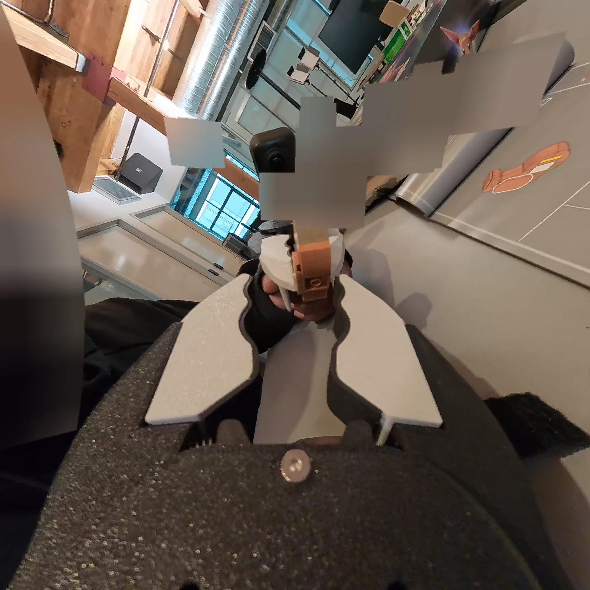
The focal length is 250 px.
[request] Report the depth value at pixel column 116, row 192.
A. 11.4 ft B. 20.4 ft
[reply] A
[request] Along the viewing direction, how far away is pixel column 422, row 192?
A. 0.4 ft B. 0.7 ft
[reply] B
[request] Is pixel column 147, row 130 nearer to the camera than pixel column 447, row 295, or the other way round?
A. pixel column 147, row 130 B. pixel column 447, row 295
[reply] B
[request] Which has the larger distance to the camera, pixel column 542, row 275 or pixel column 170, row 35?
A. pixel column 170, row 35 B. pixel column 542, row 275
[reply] A
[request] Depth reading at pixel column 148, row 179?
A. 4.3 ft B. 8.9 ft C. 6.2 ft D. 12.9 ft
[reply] D
